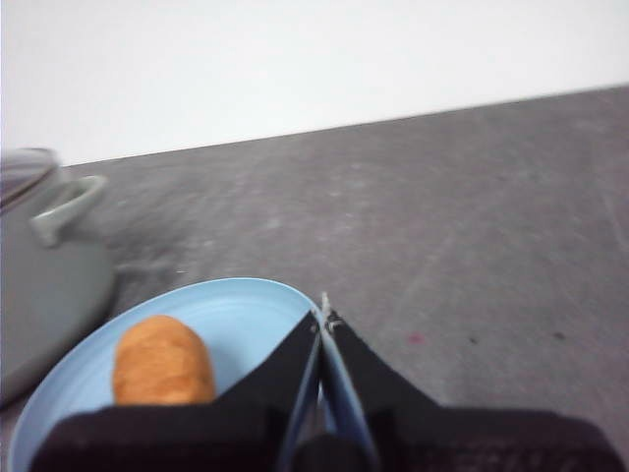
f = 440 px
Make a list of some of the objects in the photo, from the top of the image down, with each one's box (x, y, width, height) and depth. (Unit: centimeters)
1. gray pot: [0, 148, 114, 256], 32.4 cm
2. light blue plate: [9, 278, 309, 194], 34.5 cm

